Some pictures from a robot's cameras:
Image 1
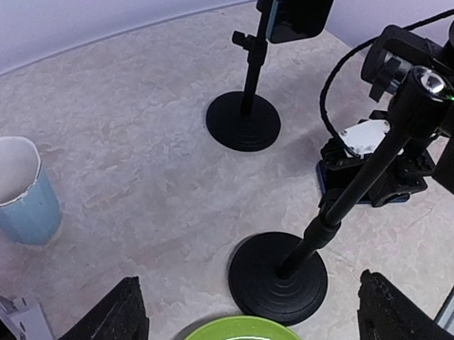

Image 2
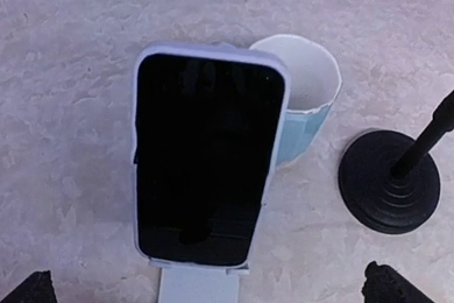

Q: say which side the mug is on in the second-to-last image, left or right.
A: left
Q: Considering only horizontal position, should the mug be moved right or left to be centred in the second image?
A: left
